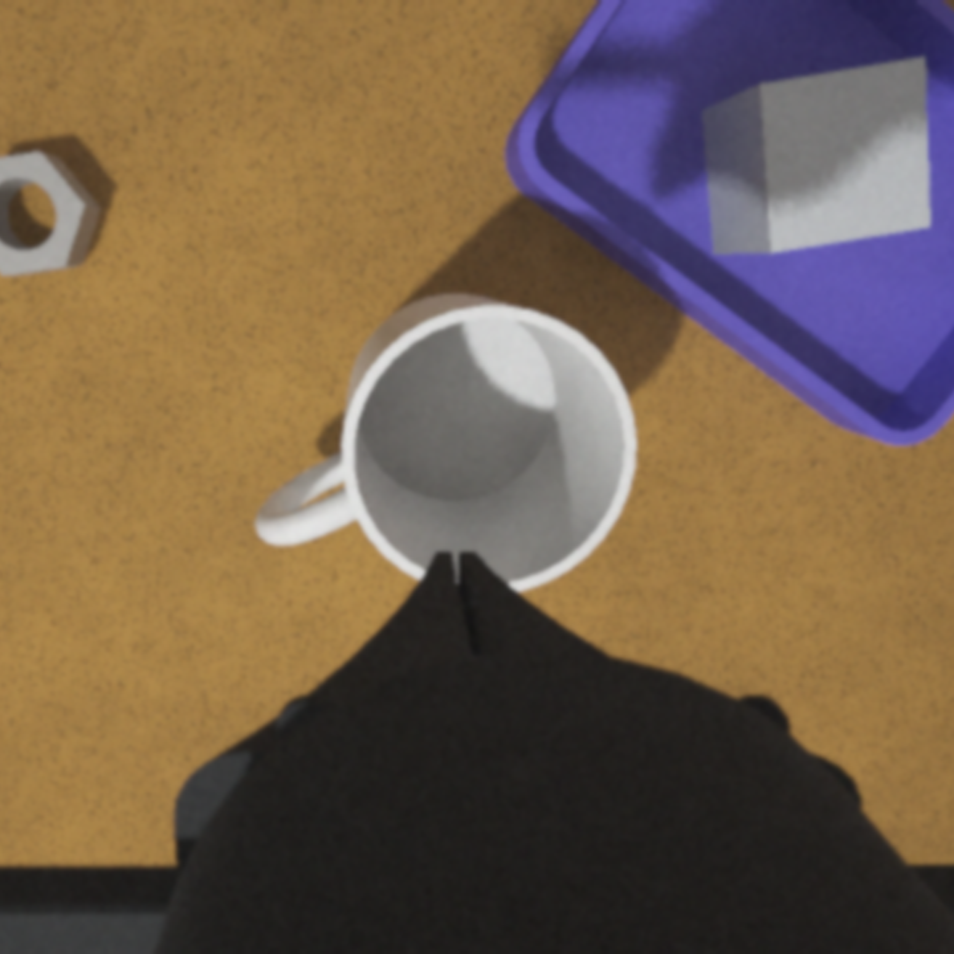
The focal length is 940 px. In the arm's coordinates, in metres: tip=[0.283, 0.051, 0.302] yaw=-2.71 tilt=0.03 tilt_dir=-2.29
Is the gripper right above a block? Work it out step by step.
Block: at (820, 160)
Where the gripper would land: (402, 408)
Gap right in the picture ≈ 0.128 m
Gap up in the picture ≈ 0.085 m
Picture right, in the arm's axes = (cos(yaw), sin(yaw)) = (cos(-2.71), sin(-2.71)) = (-0.908, -0.418)
Picture up, in the arm's axes = (-sin(yaw), cos(yaw)) = (0.418, -0.908)
Move = gap right × picture right + gap up × picture up = 0.128 × (-0.908, -0.418) + 0.085 × (0.418, -0.908) = (-0.081, -0.131) m
Target = tip + move = (0.283, 0.051) + (-0.081, -0.131) = (0.202, -0.080) m
Length of the move = √((-0.081)² + (-0.131)²) = 0.154 m
Lined up (within 0.02 m)? 0.154 ≥ 0.02, so no
